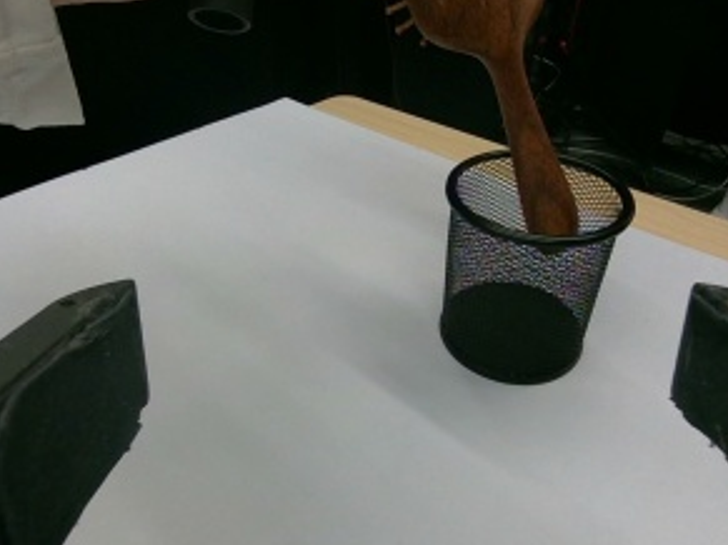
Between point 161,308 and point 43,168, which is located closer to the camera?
point 161,308

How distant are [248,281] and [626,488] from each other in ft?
0.82

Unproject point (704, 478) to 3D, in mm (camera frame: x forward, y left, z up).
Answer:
(249, -155, -94)

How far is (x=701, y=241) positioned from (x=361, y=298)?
0.28 metres

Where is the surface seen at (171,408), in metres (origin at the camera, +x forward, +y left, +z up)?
(0.285, 0.101, -0.071)

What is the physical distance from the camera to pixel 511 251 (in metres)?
0.24

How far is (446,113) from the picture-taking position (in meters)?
1.43

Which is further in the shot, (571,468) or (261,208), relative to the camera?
(261,208)

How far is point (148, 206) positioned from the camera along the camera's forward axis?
44.7 cm

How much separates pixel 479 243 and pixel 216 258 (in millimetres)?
208

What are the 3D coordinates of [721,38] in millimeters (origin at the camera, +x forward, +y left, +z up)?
(1483, -985, 645)

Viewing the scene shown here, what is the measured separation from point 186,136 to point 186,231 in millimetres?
180

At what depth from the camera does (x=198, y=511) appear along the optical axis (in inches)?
9.48

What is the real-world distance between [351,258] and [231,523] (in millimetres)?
198

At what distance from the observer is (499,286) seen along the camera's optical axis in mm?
261

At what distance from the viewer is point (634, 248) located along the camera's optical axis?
392mm

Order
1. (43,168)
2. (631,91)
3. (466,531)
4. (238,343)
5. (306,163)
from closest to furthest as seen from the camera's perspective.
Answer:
(466,531), (238,343), (306,163), (43,168), (631,91)

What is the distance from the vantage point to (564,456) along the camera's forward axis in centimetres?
26.0

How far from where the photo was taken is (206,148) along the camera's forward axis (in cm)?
52.9

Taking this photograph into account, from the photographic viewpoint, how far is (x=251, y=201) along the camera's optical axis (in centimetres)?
45.3

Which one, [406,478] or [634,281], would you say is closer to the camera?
[406,478]

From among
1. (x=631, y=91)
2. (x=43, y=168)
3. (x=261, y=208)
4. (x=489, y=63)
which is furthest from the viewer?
(x=631, y=91)

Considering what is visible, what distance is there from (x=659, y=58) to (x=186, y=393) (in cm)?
157.9
